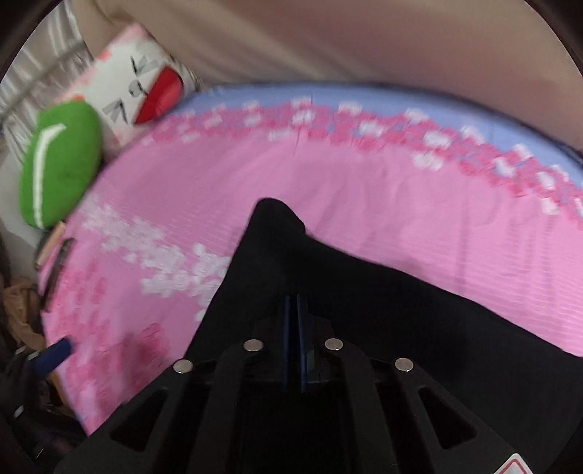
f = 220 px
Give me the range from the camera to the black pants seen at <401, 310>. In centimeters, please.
Approximately 10.7 cm.
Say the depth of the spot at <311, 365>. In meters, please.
Approximately 0.067 m.
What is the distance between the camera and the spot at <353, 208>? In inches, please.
Approximately 6.2 in.
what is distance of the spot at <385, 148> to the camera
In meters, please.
Approximately 0.190 m.
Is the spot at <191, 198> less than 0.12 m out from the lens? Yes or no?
No.
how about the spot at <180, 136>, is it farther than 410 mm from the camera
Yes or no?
No.
